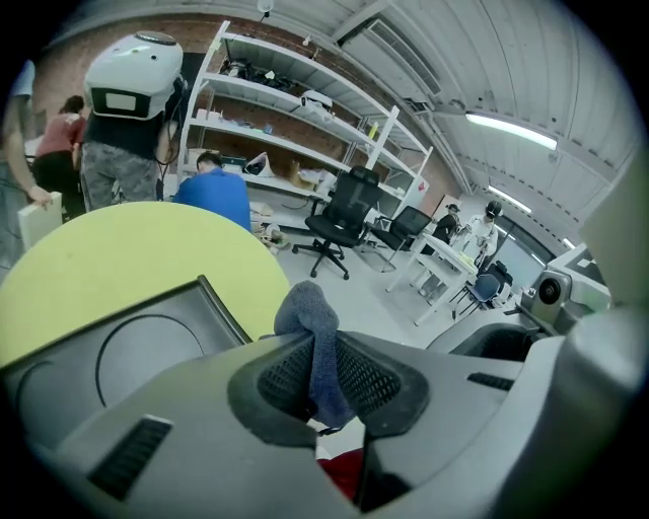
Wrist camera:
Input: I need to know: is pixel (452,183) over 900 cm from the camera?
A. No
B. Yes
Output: A.
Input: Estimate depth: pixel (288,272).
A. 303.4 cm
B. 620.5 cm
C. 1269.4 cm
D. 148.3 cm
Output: D.
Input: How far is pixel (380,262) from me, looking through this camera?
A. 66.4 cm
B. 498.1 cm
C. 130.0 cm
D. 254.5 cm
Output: D.
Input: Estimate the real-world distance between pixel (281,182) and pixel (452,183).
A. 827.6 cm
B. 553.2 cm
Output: B.
